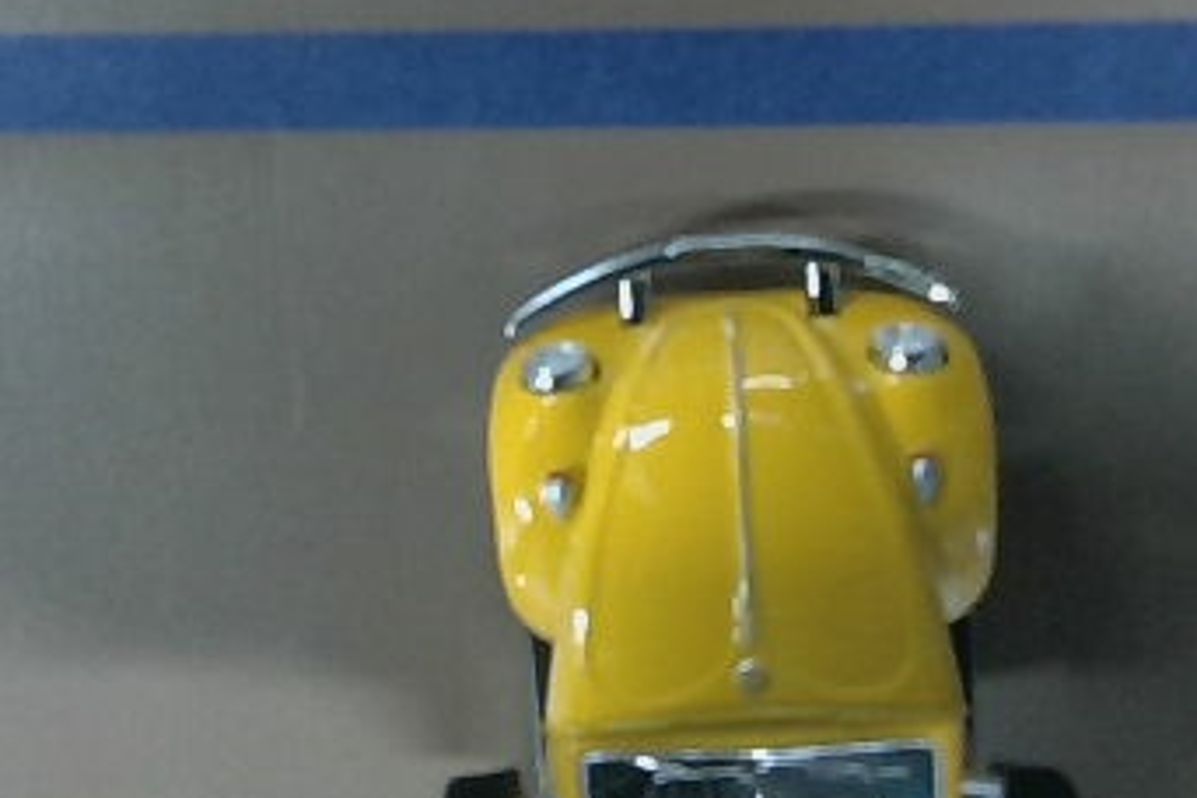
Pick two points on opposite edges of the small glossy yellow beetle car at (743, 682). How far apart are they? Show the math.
Actual size: about 3.7 cm
Edge pixels: (537, 682), (964, 682)
Size in the image = 964 - 537 = 427 px
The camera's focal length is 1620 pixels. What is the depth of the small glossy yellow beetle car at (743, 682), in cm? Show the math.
Depth = focal length * actual size / size in the image = 1620 * 3.7 / 427 = 14.0 cm
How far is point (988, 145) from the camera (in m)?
0.166
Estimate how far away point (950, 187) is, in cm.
16.7
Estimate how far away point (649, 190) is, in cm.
16.8
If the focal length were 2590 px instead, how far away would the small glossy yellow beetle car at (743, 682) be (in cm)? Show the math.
Depth = focal length * actual size / size in the image = 2590 * 3.7 / 427 = 22.4 cm
